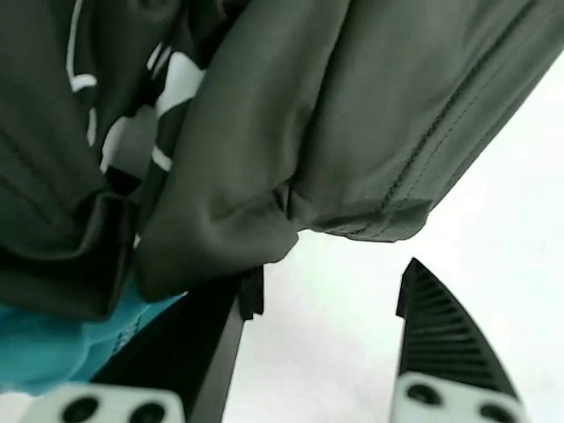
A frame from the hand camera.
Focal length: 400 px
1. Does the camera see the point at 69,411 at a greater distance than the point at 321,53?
No.
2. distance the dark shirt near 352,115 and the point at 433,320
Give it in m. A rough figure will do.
About 0.06 metres.
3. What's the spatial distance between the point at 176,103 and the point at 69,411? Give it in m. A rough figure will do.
Estimated: 0.07 metres.
